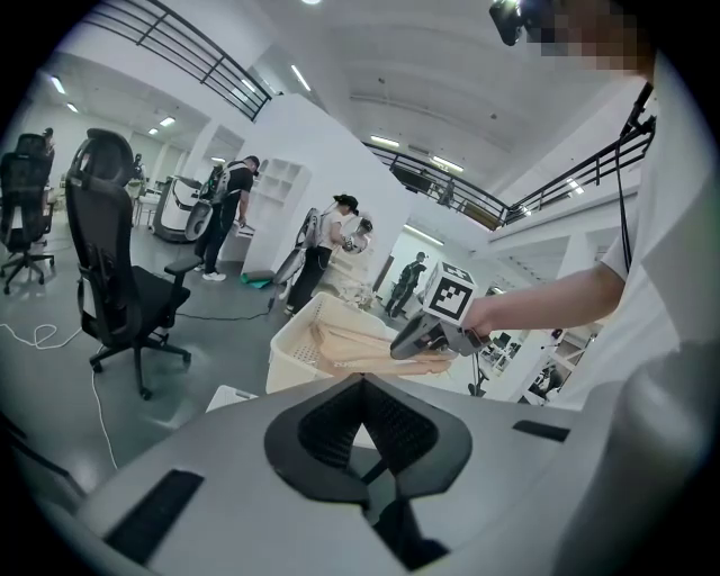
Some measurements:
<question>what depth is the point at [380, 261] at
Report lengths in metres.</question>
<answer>2.368 m</answer>
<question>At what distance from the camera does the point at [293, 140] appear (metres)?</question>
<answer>2.335 m</answer>
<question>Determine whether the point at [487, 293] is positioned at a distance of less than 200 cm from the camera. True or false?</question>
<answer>false</answer>
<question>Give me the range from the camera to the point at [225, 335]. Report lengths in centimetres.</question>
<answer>126.0 cm</answer>
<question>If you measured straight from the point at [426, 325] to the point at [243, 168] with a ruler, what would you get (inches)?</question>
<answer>89.6 in</answer>
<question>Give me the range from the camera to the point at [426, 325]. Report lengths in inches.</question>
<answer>11.0 in</answer>
